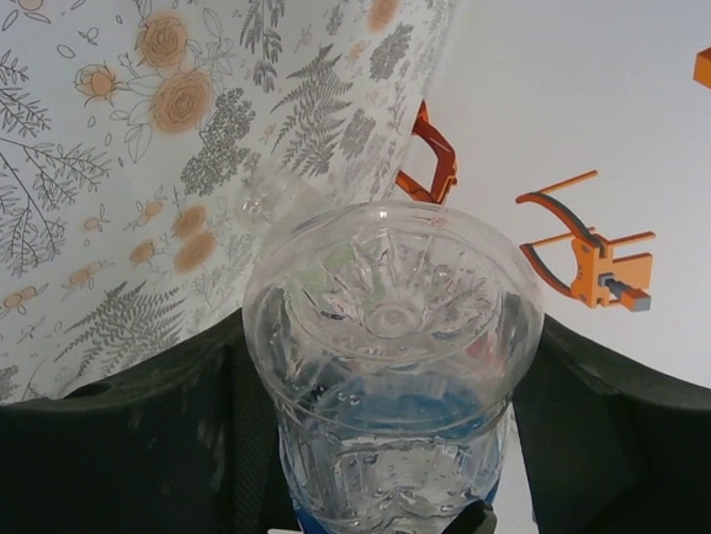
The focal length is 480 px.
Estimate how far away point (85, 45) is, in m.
0.21
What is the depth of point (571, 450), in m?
0.09
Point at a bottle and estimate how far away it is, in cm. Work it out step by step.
Position in the image: (392, 438)
Edge pixels: (256, 368), (528, 368)
Span in the image = 528 - 256 = 272 px
True span ~ 6.6 cm
Depth = focal length * true span / span in the image = 480 * 6.6 / 272 = 11.6 cm
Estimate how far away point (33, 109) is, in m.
0.21
